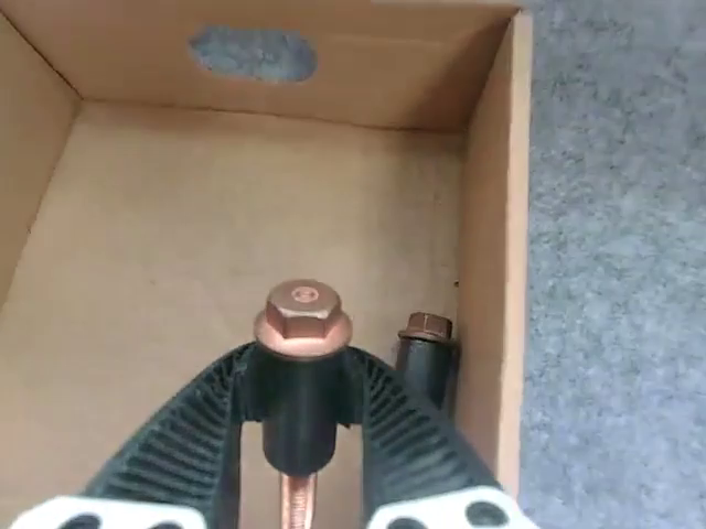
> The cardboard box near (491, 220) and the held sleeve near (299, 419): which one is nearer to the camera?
the held sleeve
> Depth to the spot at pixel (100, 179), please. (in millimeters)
210 millimeters
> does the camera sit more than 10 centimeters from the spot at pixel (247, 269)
yes
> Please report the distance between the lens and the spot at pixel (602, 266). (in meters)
0.185 meters
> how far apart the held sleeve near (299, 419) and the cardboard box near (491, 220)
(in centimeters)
7.5 centimeters
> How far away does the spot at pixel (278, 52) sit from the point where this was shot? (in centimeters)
21.4 centimeters
